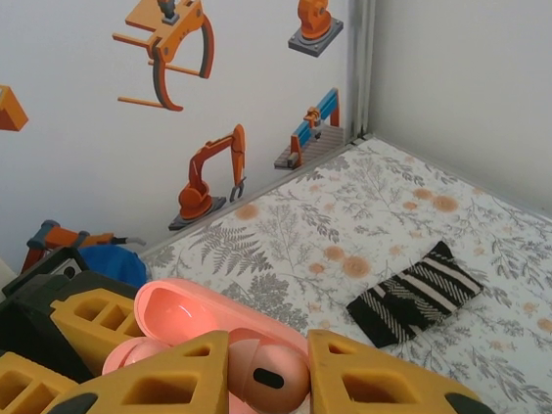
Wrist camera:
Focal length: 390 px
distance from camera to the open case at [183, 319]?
12.0 cm.

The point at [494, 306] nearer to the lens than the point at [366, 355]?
No.

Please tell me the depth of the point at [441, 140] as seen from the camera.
75.5 cm.

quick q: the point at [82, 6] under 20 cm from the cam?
No.

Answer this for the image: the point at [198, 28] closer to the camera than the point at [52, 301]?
No.

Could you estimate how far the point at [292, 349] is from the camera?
9.0 cm.

